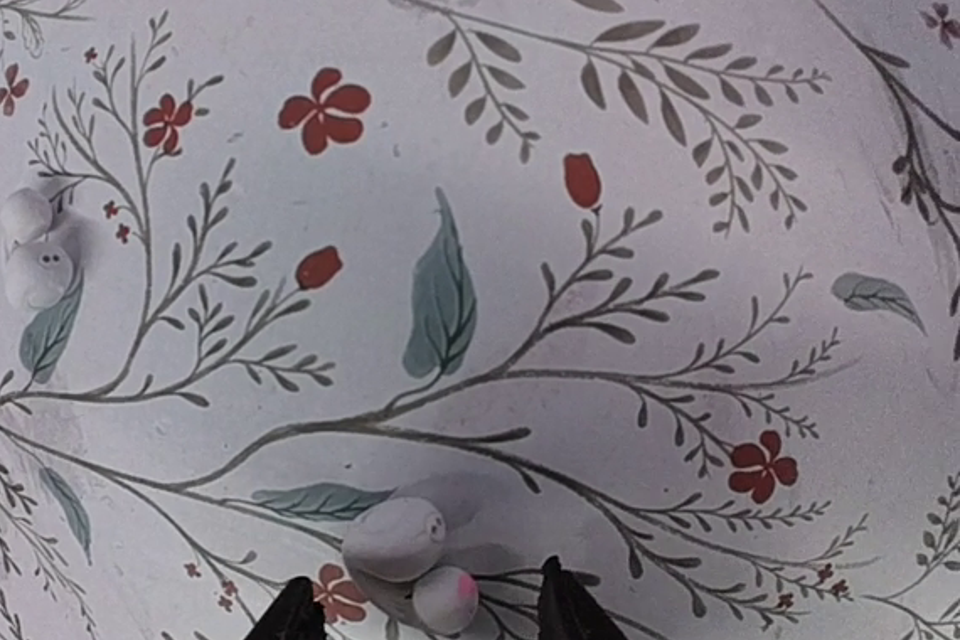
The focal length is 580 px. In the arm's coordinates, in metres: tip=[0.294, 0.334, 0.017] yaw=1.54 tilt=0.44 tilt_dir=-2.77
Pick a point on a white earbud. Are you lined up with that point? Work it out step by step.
White earbud: pixel (393, 544)
Spot straight below the gripper: (434, 590)
Error right in the image ≈ -0.006 m
Error up in the image ≈ 0.011 m
Image right, in the arm's axes = (cos(yaw), sin(yaw)) = (cos(1.54), sin(1.54)) = (0.031, 1.000)
Image up, in the arm's axes = (-sin(yaw), cos(yaw)) = (-1.000, 0.031)
Move = error right * image right + error up * image up = -0.006 * (0.031, 1.000) + 0.011 * (-1.000, 0.031) = (-0.011, -0.006) m
Target = tip + move = (0.294, 0.334) + (-0.011, -0.006) = (0.283, 0.328) m
Distance to move = sqrt((-0.011)^2 + (-0.006)^2) = 0.013 m
Lined up (within 0.02 m)? 0.013 < 0.02, so yes
